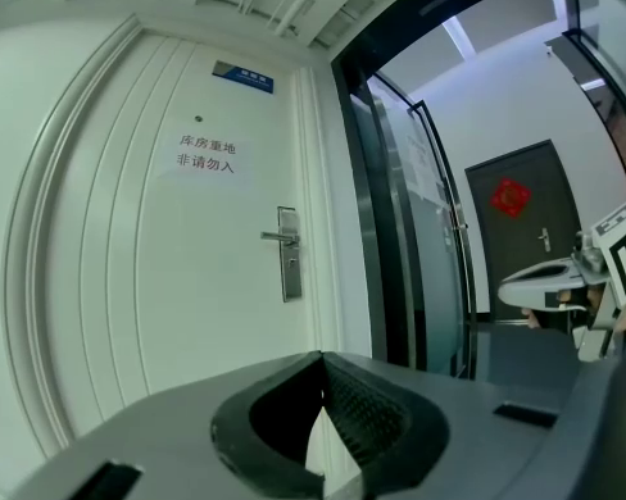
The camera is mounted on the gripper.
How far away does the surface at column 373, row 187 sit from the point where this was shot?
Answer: Around 86.7 cm.
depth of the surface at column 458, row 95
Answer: Roughly 291.0 cm from the viewpoint.
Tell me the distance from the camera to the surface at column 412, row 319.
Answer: Somewhere near 68.3 cm.
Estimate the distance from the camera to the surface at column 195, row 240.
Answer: 51.5 cm or so.
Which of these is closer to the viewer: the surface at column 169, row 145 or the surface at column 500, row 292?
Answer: The surface at column 169, row 145 is closer.
